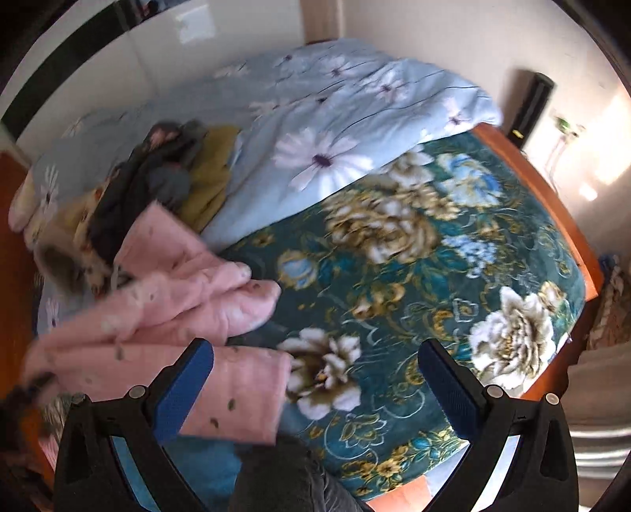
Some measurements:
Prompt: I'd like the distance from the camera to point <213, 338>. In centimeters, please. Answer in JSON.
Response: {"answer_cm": 38.1}

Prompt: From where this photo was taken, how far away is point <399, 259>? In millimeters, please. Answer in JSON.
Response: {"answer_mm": 444}

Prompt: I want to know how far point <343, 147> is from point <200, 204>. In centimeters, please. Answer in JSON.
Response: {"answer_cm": 34.9}

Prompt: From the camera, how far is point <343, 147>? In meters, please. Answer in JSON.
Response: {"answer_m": 0.518}

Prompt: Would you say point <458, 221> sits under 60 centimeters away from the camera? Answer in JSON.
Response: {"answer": true}

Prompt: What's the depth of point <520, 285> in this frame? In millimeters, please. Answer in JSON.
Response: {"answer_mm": 394}

